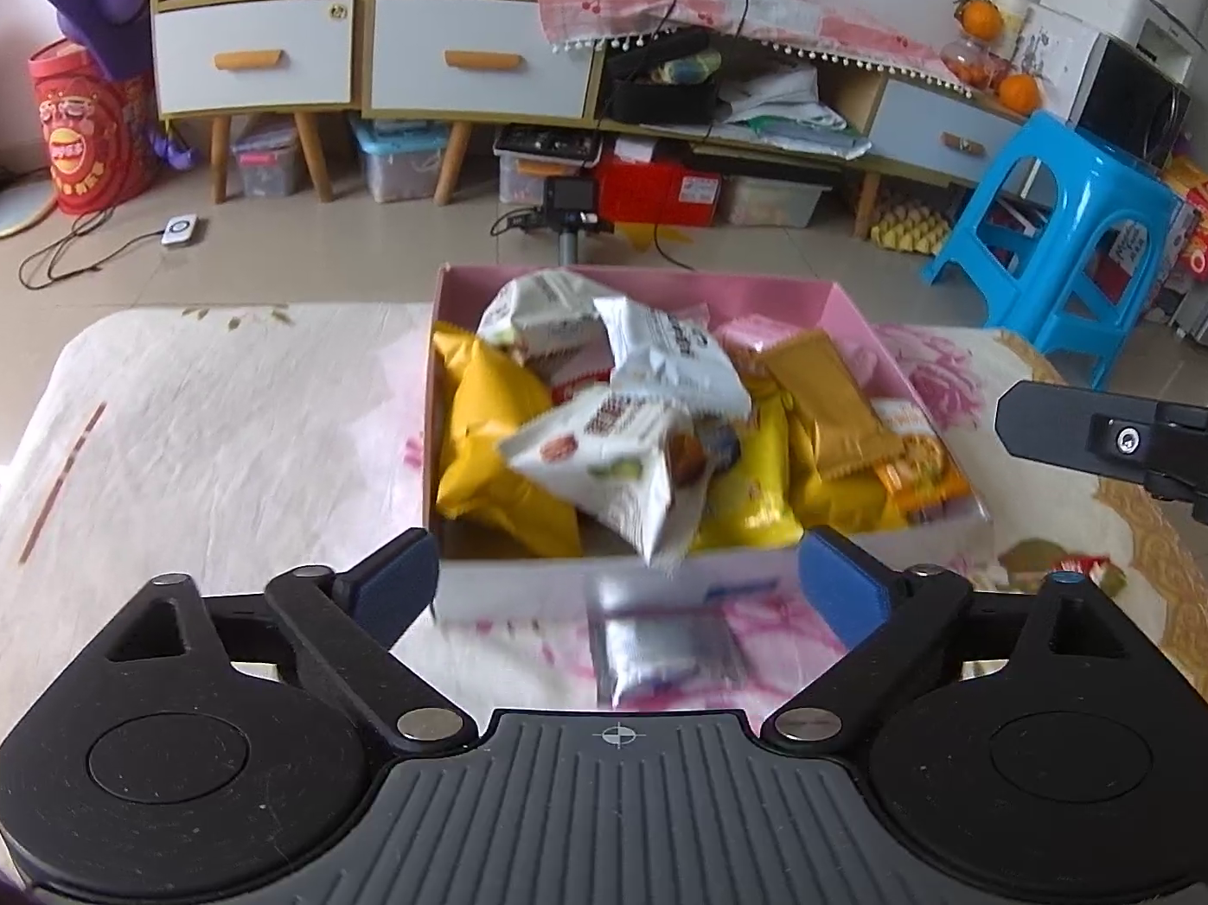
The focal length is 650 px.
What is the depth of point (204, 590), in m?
0.221
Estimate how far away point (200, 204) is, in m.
0.991
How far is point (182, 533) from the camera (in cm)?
23.7
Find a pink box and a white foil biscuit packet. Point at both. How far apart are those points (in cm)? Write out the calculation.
Pink box: at (499, 587), depth ≈ 22.1 cm
White foil biscuit packet: at (623, 458), depth ≈ 23.1 cm
Gap in the image plane ≈ 6.4 cm
Depth gap = 23.1 − 22.1 = 1.0 cm
Total distance = √(gap in the image plane² + depth gap²) = √(6.4² + 1.0²) = 6.5 cm
